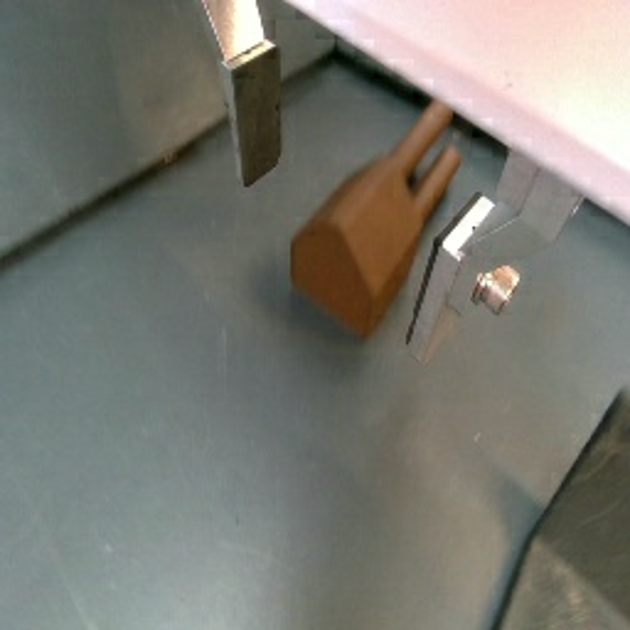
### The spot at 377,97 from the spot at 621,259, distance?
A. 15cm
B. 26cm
A

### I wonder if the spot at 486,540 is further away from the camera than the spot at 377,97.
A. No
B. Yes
A

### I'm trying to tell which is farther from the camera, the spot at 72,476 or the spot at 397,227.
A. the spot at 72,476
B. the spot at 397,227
B

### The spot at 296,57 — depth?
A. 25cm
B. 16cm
A

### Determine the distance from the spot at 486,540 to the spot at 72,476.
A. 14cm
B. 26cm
A

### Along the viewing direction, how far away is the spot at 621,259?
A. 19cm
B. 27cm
A

